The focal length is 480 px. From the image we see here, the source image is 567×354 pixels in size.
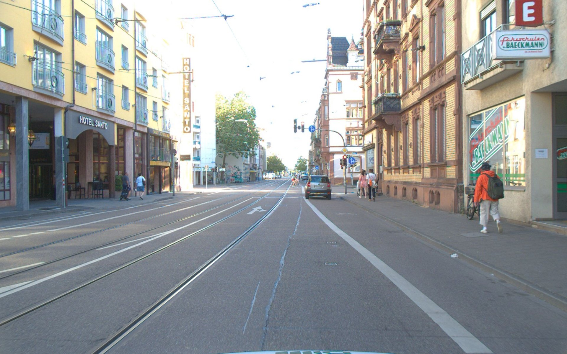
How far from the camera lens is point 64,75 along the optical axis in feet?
82.3

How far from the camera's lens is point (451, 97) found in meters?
17.5

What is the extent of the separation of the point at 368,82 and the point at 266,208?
17.2 meters

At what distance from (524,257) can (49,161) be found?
31189 mm

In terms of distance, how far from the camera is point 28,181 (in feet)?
71.3

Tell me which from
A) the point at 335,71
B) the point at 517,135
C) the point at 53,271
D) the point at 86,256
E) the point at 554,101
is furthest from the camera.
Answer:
the point at 335,71

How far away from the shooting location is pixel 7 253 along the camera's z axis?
38.0ft

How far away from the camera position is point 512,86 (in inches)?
507

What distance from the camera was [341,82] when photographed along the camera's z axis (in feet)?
240

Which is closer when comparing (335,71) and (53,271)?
(53,271)

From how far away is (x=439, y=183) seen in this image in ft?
61.7

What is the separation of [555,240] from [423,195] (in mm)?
11377

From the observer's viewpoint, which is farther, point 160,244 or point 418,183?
point 418,183

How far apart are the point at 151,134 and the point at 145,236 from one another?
90.6ft

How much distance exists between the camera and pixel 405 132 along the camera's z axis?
2574 cm

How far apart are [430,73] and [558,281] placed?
14.5 metres

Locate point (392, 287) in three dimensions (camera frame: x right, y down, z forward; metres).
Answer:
(1.54, 1.60, 7.04)

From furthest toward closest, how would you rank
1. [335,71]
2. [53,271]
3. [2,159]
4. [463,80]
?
[335,71] > [2,159] > [463,80] > [53,271]

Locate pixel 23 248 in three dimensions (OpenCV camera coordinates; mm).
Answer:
(-6950, 1853, 12508)

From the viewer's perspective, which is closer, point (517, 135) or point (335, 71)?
point (517, 135)

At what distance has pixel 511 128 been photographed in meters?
13.2

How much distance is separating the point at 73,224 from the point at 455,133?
14.9 m

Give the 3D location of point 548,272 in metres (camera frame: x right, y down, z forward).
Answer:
(3.99, 1.44, 7.32)
